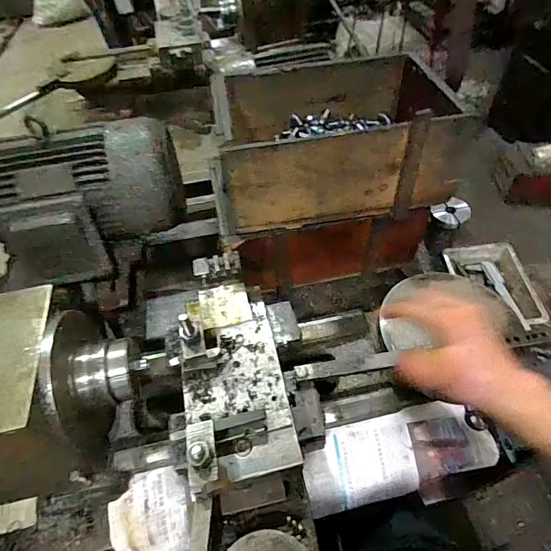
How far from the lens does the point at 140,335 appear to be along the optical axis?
751 millimetres

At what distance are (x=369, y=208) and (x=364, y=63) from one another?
0.276 metres

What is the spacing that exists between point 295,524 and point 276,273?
0.419 m

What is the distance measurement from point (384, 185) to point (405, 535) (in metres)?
0.496

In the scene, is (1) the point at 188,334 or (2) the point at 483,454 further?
(2) the point at 483,454

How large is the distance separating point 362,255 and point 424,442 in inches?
12.88

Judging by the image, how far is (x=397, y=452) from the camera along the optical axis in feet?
1.831

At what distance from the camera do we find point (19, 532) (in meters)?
0.556

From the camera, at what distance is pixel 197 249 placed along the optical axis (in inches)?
55.77

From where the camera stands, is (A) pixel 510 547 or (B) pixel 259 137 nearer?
(B) pixel 259 137

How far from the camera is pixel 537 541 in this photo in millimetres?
1044

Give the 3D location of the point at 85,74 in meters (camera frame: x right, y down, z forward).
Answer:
(-0.527, -0.555, 1.094)

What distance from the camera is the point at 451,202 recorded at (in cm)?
75.3

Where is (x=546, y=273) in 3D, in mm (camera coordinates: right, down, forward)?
(1198, -10, 1746)

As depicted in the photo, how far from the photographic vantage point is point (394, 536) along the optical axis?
54.3 centimetres

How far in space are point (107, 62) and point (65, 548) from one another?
3.745 feet

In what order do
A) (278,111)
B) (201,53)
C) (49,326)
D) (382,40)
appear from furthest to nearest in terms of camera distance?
(382,40) → (201,53) → (278,111) → (49,326)

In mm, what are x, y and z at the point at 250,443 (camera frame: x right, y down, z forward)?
(-26, 173, 407)

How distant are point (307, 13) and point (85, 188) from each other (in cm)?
85.0

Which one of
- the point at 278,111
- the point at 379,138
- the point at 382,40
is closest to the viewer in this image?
the point at 379,138

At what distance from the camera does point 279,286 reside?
2.427 feet

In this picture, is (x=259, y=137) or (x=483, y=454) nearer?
(x=483, y=454)

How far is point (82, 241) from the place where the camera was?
588 millimetres
